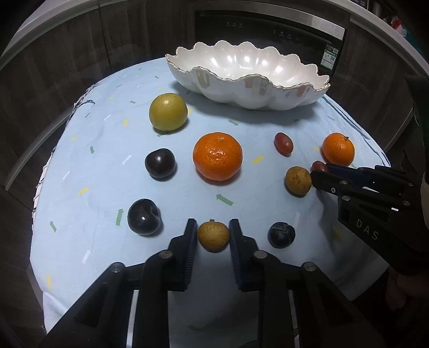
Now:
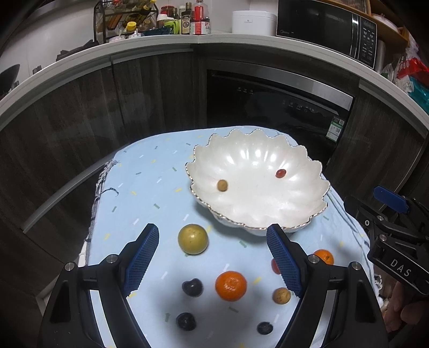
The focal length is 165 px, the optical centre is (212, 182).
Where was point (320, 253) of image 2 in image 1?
[335, 136]
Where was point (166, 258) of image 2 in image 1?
[133, 140]
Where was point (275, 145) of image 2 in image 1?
[266, 53]
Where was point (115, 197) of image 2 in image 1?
[91, 107]
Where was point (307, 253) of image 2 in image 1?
[318, 141]
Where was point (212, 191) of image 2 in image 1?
hidden
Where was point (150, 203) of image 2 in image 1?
[127, 101]
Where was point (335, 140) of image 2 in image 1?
[330, 68]
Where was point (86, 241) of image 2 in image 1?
[53, 151]
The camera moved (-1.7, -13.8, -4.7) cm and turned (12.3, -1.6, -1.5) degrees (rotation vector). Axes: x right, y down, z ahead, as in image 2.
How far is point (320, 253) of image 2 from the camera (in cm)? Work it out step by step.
In image 1: (335, 136)
Lens distortion: too large to triangulate
Depth by eye ~ 20.8 cm
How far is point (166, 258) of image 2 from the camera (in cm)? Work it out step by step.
In image 1: (133, 140)
Lens distortion: too large to triangulate
Depth by eye ~ 24.2 cm
